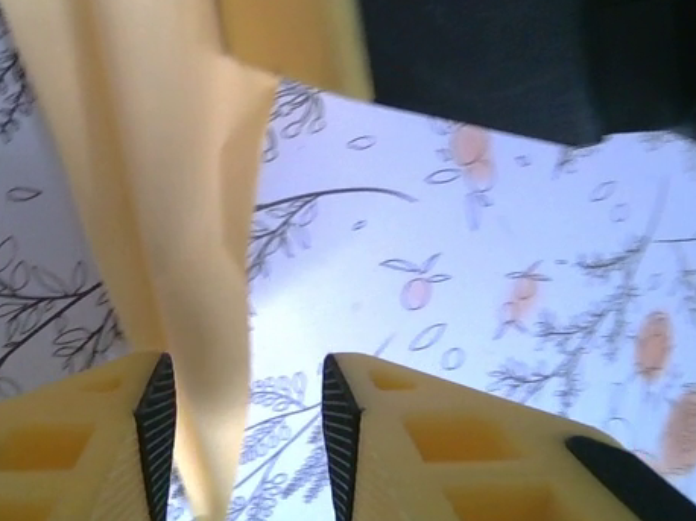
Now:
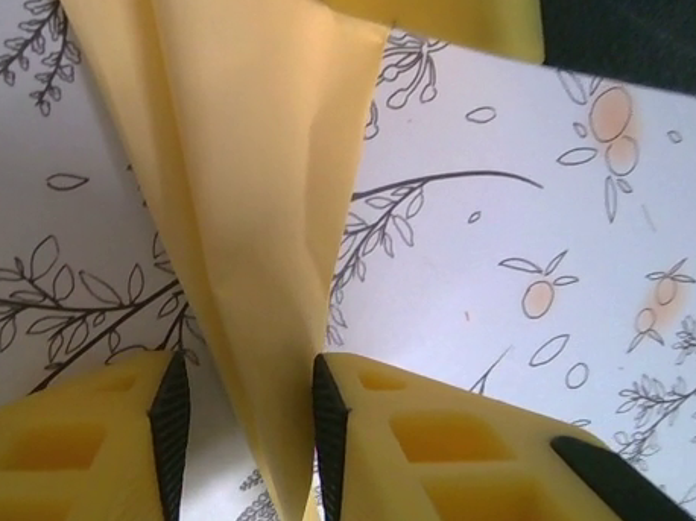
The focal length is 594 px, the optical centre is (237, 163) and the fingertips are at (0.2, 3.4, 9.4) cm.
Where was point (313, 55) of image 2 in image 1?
[223, 96]
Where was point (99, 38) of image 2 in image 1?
[51, 82]
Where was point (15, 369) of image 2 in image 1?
out of view
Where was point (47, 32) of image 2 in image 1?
[10, 77]
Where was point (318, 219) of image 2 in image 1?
[231, 226]
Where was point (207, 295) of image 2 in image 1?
[144, 290]
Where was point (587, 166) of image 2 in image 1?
[450, 184]
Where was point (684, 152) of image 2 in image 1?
[531, 173]
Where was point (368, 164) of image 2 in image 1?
[268, 182]
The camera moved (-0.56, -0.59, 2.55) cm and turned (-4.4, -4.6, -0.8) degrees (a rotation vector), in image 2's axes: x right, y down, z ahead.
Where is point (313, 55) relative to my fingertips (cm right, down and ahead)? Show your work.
Same point in image 1: (223, 96)
Lens distortion: small
With the camera's turn undone = (223, 96) rotated by (4.4, 4.6, 0.8) degrees = (272, 49)
Shift in x = 272 - 313 = -41 px
Pixels from centre = 272 - 237 = 35 px
Depth = (focal length * move right - pixels from centre * move ahead) / shift = (594 * (-0.56) - 35 * 2.55) / (-41) = (-332.64 - 89.25) / (-41) = -421.89 / (-41) = 10.3 cm
Right of the camera = (x - centre x) * depth / focal length = (313 - 237) * 10.3 / 594 = 1.3 cm
Down from the camera = (y - centre y) * depth / focal length = (55 - 163) * 10.3 / 594 = -1.9 cm
Offset = (right, down, depth) - fingertips = (1.3, -1.9, 10.3) - (0.2, 3.4, 9.4) = (1.1, -5.3, 0.9) cm
Between the fingers? no
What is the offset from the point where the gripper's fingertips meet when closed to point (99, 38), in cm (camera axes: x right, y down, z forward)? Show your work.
Same point in image 1: (51, 82)
Lens distortion: small
With the camera's turn undone = (51, 82) rotated by (4.4, 4.6, 0.8) degrees = (102, 35)
Shift in x = 102 - 99 = 3 px, too small to triangulate
Estimated depth ~ 8.5 cm
Right of the camera = (x - centre x) * depth / focal length = (99 - 237) * 8.5 / 594 = -2.0 cm
Down from the camera = (y - centre y) * depth / focal length = (38 - 163) * 8.5 / 594 = -1.8 cm
Offset = (right, down, depth) - fingertips = (-2.0, -1.8, 8.5) - (0.2, 3.4, 9.4) = (-2.2, -5.2, -0.9) cm
Between the fingers? no
